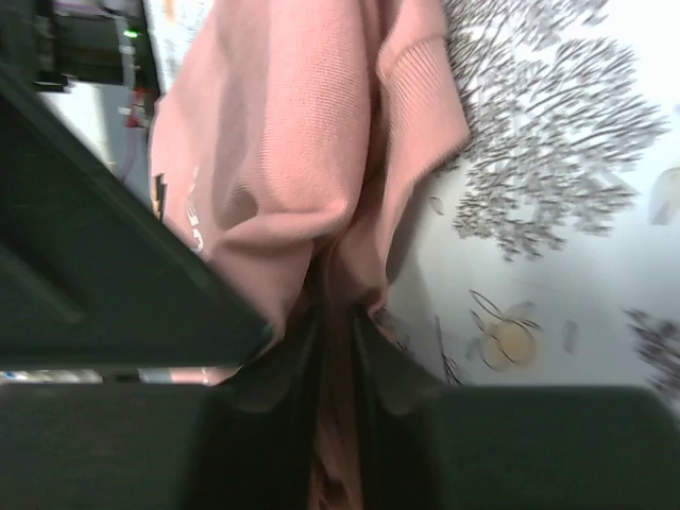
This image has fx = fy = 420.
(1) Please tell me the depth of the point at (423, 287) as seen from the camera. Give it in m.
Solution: 0.124m.
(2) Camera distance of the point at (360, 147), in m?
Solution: 0.107m.
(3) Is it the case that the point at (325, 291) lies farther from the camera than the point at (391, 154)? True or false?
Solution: True.
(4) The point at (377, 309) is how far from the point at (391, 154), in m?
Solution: 0.053m.
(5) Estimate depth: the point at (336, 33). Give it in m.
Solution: 0.101m.
